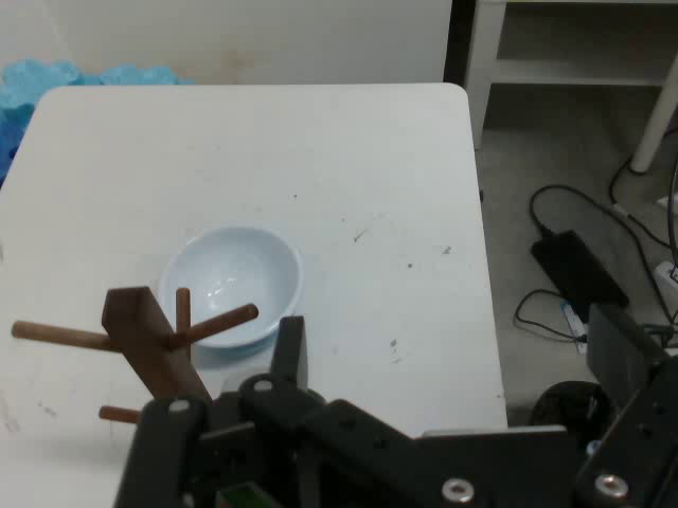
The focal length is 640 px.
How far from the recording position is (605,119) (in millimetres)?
1640

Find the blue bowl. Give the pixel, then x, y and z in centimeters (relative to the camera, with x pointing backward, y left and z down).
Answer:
[234, 280], at (-70.2, 11.5, 3.1)

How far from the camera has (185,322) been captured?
42.0cm

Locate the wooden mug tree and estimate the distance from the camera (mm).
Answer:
(147, 340), 350 mm

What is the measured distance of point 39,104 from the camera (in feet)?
2.974

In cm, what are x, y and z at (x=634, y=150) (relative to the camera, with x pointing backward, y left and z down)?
(-157.5, -71.7, -25.0)

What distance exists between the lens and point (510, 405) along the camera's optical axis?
48.18 inches

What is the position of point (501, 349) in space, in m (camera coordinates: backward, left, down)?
(-1.292, -0.325, 0.195)

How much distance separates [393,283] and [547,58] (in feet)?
3.140

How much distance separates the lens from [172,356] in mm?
378

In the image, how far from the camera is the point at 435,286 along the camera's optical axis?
712mm

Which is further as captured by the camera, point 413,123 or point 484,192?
point 484,192

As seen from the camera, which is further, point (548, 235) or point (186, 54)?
point (548, 235)

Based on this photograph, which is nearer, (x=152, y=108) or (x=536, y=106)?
(x=152, y=108)

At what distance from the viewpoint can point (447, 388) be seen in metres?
0.642

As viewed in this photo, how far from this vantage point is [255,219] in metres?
0.775

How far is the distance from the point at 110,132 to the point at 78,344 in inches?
22.61

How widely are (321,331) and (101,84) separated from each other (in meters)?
0.817

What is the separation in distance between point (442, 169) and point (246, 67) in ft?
1.971
